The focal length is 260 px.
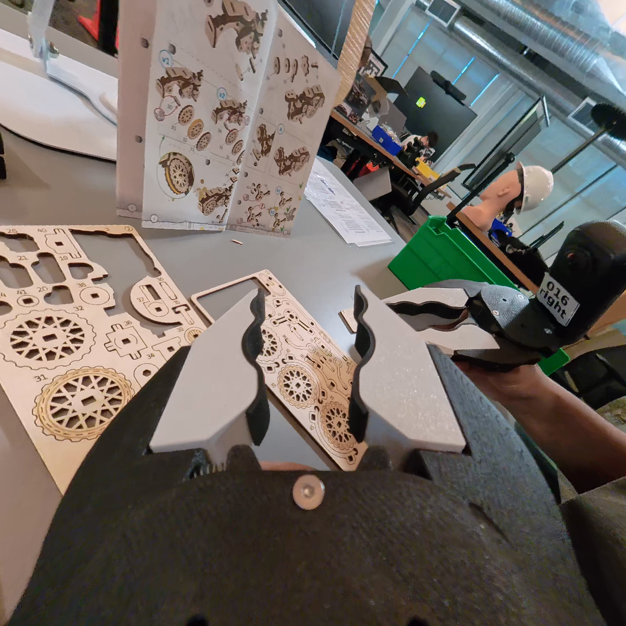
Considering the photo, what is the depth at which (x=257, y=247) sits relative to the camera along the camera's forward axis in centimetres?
27.1

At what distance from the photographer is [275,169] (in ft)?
0.85

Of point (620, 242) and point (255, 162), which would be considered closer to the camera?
point (620, 242)

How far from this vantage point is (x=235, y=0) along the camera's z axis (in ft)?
0.52

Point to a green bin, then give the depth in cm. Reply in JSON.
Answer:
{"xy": [440, 257], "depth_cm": 41.3}

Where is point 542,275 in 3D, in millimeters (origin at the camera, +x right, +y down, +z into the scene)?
(1189, -192, 1360)

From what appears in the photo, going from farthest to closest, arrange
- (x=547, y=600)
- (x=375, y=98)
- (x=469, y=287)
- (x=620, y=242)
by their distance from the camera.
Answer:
(x=375, y=98) > (x=469, y=287) > (x=620, y=242) > (x=547, y=600)

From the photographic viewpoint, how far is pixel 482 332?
0.22 metres

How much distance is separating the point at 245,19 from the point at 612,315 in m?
2.89

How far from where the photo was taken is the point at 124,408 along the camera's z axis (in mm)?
70

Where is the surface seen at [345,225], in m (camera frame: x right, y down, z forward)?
(0.057, -0.155, 0.468)

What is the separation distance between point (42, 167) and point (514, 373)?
0.41 meters

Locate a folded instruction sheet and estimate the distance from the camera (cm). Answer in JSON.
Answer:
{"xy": [217, 134], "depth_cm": 19.6}

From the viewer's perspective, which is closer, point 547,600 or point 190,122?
point 547,600

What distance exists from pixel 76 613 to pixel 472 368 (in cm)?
28.2

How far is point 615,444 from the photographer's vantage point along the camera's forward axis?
0.837 feet

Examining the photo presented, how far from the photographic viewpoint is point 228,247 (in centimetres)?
24.4

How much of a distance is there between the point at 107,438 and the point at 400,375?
0.258ft

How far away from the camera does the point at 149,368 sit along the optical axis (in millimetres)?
140
